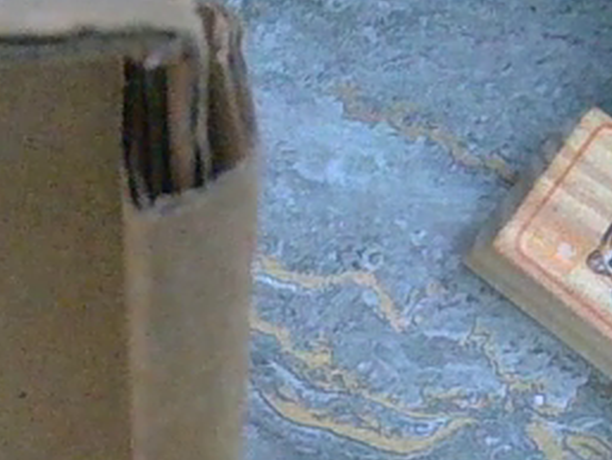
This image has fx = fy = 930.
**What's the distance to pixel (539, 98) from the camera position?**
About 171 mm

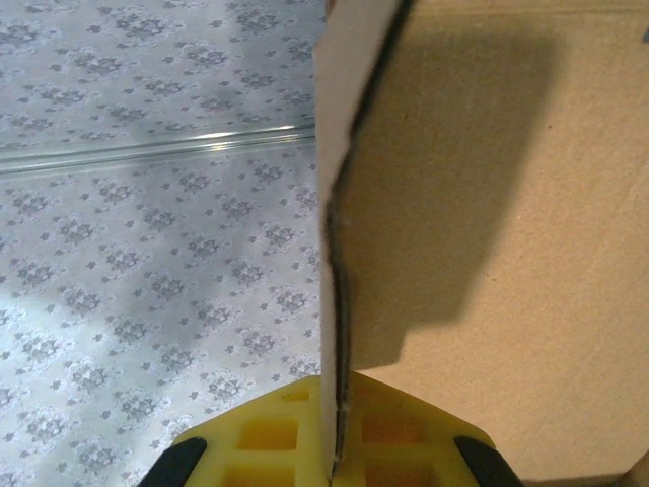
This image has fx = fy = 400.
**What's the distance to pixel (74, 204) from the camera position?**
About 649 mm

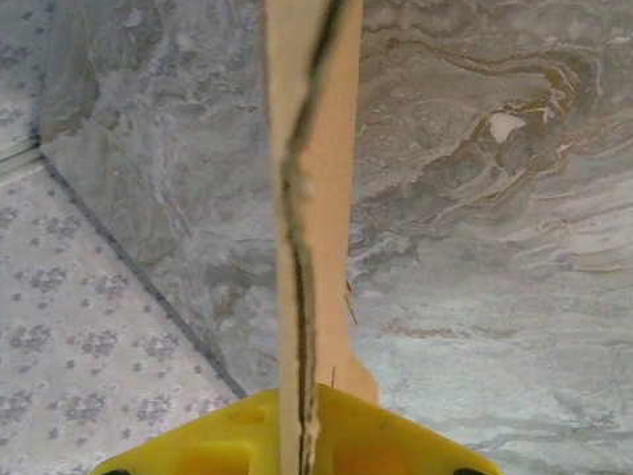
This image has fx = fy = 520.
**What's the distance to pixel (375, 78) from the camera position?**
About 367 mm

